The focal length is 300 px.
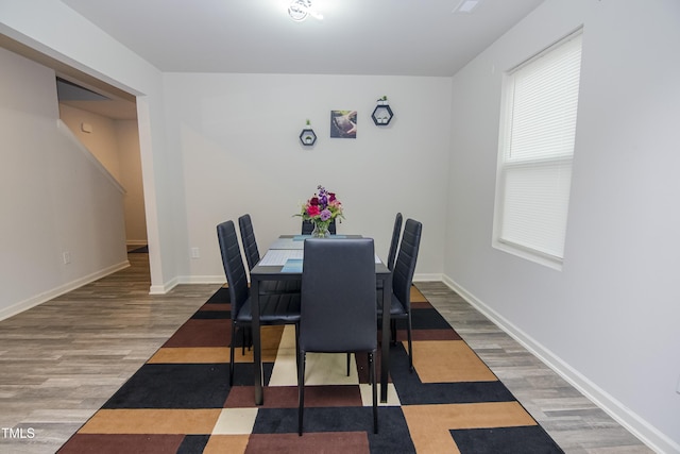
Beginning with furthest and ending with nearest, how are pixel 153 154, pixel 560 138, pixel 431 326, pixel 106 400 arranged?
pixel 153 154 > pixel 431 326 > pixel 560 138 > pixel 106 400

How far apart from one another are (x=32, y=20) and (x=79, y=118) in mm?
4071

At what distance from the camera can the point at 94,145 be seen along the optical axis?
548 centimetres

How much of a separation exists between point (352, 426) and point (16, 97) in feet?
14.1

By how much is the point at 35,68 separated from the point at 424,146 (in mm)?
4407

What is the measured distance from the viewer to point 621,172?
1.65 metres

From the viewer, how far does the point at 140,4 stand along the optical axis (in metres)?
2.20

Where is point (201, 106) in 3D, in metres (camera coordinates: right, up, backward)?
(-1.68, 1.46, -3.67)

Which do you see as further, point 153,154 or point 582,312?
point 153,154

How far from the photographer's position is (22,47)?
9.21 ft

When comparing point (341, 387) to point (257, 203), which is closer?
point (341, 387)

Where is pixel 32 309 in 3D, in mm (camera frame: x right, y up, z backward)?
(-3098, -835, -3049)

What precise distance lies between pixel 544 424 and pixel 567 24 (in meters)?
2.45

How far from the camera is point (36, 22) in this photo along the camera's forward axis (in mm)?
1973

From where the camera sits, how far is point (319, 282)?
1508 mm

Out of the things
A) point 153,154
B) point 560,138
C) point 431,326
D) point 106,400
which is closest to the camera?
point 106,400

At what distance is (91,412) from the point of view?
1.70 m

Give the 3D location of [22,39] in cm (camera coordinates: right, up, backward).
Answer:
(-206, 122, -197)

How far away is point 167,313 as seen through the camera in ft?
9.93

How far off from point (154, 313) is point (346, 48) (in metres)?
3.22

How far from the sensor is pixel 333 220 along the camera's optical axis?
9.20 ft

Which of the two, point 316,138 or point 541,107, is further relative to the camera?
point 316,138

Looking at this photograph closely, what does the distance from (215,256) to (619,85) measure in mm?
4041
